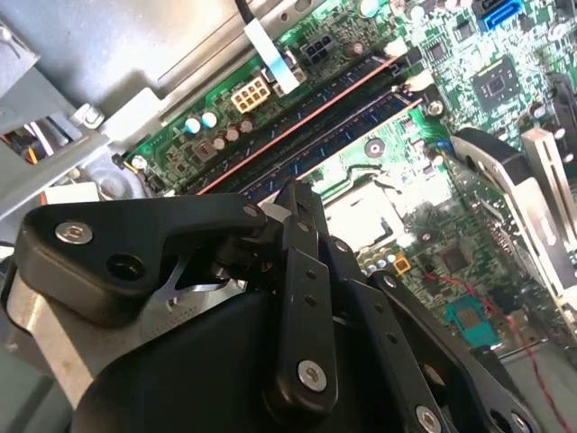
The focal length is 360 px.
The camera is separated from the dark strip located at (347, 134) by 7in.
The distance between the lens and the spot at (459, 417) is 3in.
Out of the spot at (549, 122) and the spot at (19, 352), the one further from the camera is the spot at (549, 122).
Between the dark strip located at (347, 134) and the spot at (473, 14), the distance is 3in.
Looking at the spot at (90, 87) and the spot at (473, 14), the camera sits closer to the spot at (473, 14).
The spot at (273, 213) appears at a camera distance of 5in.
